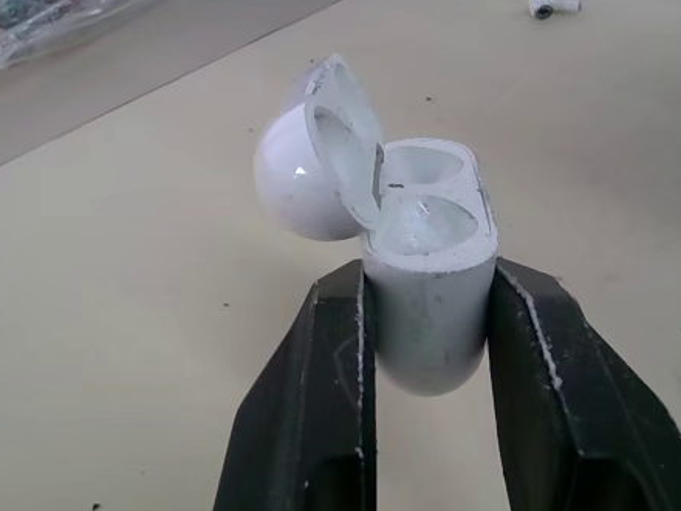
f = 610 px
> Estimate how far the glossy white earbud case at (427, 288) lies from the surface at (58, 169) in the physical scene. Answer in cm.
I get 21.3 cm.
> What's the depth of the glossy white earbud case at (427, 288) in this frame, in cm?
Maybe 8.1 cm.
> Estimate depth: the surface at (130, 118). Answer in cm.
27.8 cm, roughly.
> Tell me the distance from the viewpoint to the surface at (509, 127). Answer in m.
0.248 m, roughly.
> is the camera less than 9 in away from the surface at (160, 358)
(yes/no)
Yes.
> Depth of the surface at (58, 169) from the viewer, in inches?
I'd estimate 9.8 in.
